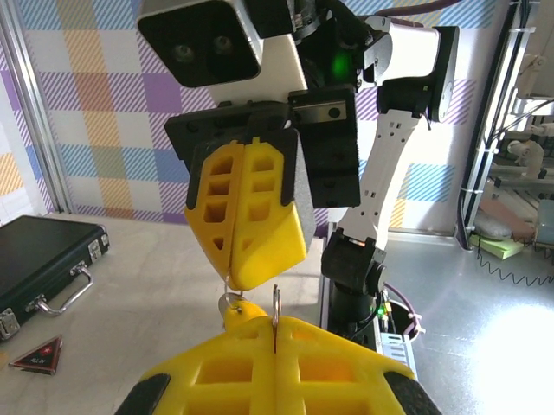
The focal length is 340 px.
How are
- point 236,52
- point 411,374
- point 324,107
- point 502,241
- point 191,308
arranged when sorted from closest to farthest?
point 411,374 < point 236,52 < point 324,107 < point 191,308 < point 502,241

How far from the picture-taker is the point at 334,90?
170 millimetres

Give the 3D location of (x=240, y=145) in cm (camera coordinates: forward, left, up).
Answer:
(15.6, 1.5, 2.9)

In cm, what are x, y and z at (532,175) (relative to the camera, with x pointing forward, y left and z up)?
(106.3, -82.4, 10.7)

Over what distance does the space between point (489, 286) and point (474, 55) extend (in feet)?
1.406

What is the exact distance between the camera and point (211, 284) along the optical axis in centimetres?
62.4

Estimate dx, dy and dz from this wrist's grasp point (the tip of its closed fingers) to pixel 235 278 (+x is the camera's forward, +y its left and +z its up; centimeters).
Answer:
(3.8, 1.5, 0.8)

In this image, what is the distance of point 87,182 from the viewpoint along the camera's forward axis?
922 mm

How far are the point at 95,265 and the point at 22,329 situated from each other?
0.173 meters

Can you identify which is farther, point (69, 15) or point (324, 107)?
point (69, 15)

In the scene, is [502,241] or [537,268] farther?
[502,241]

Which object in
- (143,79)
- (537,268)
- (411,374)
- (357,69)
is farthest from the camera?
(143,79)

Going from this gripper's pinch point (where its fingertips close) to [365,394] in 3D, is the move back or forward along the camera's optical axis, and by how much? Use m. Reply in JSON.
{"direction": "back", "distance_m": 0.034}

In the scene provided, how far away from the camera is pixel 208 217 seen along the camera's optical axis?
0.147m

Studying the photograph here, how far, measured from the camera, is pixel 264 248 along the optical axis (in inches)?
5.26

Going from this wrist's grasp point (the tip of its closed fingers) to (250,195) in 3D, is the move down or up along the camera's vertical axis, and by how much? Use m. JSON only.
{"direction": "up", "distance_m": 0.041}

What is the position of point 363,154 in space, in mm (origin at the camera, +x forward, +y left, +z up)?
(708, -192, 114)

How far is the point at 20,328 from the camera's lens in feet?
1.701

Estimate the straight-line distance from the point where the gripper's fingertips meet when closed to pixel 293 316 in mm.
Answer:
483

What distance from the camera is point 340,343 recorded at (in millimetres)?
74

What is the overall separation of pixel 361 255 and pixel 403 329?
17.0 centimetres

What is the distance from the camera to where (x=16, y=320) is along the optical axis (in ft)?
1.660

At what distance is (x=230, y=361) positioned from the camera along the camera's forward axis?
0.238 feet

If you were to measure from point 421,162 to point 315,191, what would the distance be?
62.0 centimetres

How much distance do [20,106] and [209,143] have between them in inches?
35.20

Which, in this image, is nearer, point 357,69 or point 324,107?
point 324,107

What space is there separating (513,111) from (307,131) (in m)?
0.642
